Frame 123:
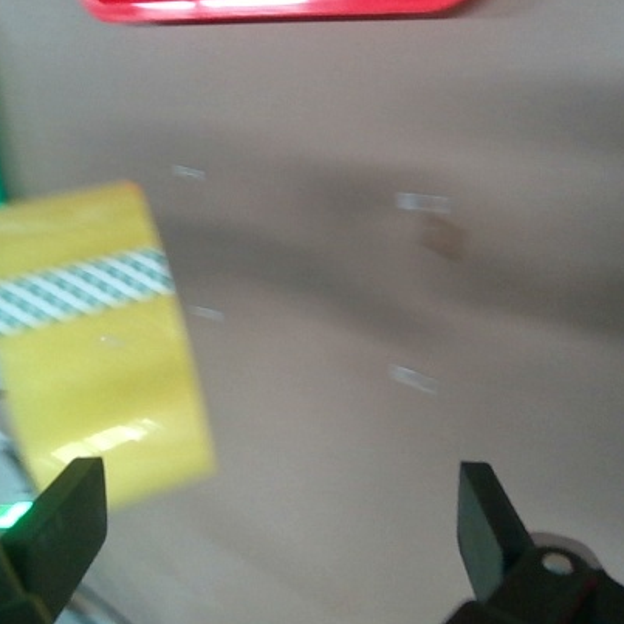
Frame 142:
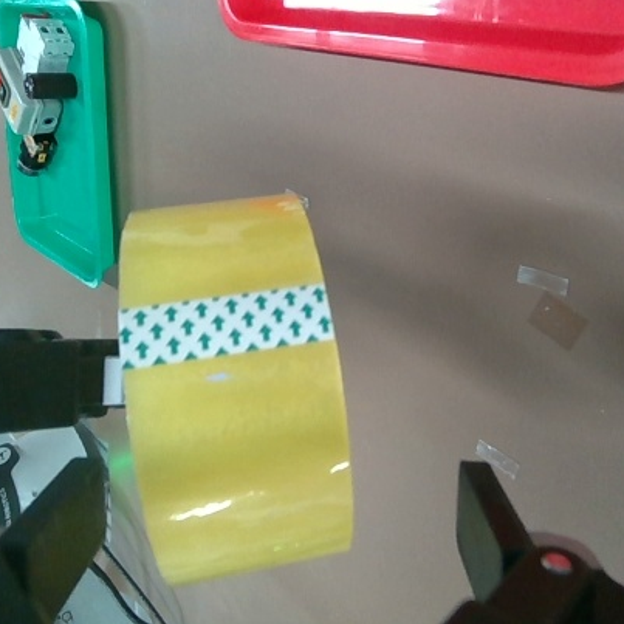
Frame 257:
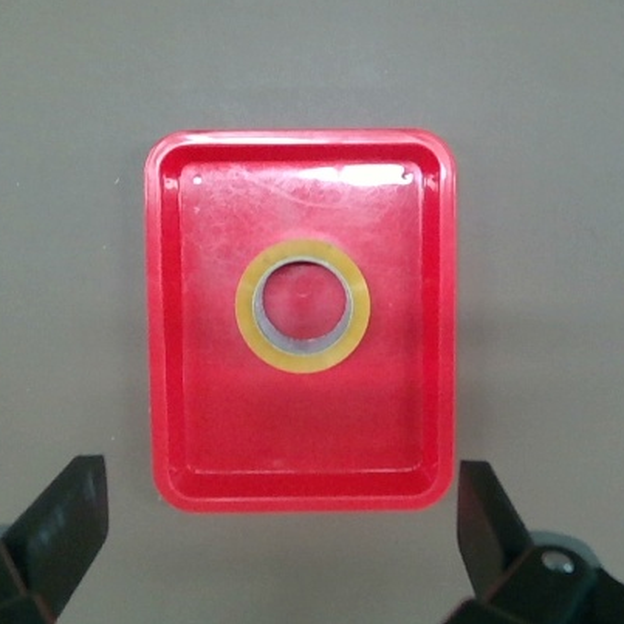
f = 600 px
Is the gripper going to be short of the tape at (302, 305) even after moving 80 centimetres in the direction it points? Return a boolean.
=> False
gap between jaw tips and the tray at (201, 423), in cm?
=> 41.1 centimetres in a straight line.
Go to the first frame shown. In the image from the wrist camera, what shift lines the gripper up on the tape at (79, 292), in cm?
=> Jog 8.6 centimetres to the left and 3.7 centimetres up.
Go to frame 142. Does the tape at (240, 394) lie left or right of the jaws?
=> That's left.
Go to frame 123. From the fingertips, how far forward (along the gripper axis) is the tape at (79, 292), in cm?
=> It's 7.7 centimetres.
